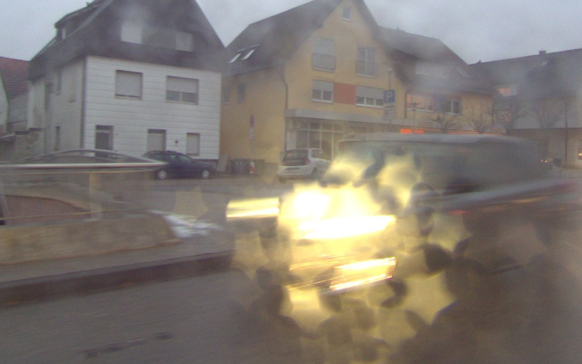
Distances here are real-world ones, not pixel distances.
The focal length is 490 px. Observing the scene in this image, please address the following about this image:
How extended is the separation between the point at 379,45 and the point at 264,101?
33.5 ft

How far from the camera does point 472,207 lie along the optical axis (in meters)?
4.84

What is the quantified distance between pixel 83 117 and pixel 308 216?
2350cm

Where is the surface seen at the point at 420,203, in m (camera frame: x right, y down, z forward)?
(1.12, 0.17, 4.55)

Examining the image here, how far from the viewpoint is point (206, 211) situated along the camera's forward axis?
28.1 ft

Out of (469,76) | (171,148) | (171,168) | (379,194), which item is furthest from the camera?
(469,76)

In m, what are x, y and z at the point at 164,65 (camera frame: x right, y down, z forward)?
(-7.47, -6.59, 28.20)

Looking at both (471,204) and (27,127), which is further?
(27,127)

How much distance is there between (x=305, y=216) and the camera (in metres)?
5.06

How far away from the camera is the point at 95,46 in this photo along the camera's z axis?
25.3 metres

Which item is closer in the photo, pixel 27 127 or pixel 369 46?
pixel 27 127

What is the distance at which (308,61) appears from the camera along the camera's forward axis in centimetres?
3338

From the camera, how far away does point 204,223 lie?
754 centimetres

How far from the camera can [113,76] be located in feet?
86.6

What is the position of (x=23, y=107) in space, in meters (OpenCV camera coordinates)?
(-20.94, -5.50, 36.37)

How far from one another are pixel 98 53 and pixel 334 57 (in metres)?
16.5

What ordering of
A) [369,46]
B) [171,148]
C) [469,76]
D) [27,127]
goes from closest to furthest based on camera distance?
1. [171,148]
2. [27,127]
3. [369,46]
4. [469,76]

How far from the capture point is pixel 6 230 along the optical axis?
41.1ft

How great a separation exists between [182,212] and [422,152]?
13.0 ft

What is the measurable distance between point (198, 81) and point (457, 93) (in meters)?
24.2

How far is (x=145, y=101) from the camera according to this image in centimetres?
2758

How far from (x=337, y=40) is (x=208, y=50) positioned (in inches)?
389

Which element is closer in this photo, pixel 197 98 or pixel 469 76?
pixel 197 98
